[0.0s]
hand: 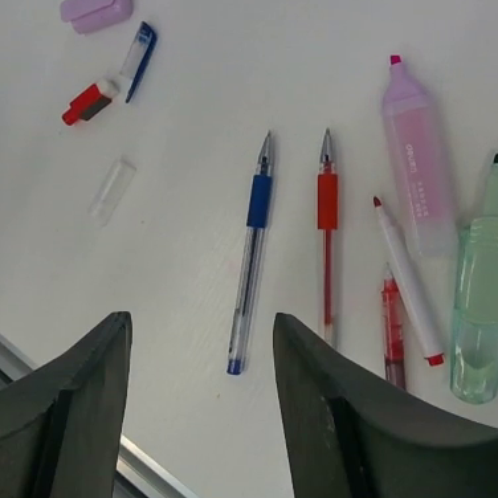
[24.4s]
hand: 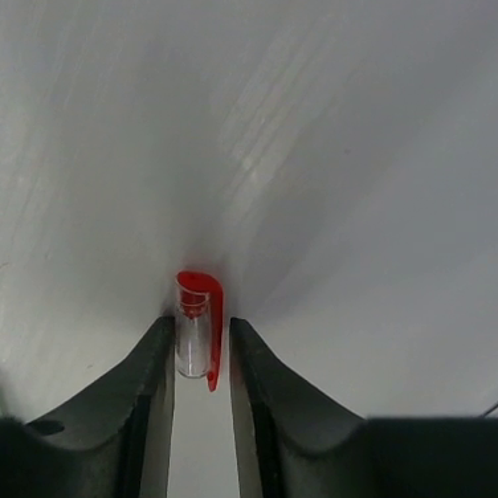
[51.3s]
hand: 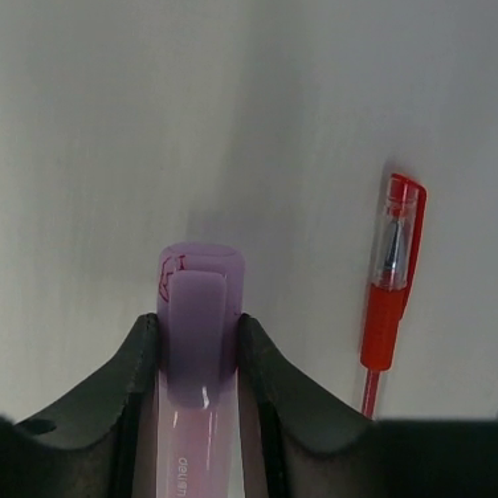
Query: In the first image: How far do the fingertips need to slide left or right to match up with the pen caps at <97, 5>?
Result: Left: 6.6 cm.
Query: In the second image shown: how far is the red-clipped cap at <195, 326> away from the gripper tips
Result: Around 0.8 cm.
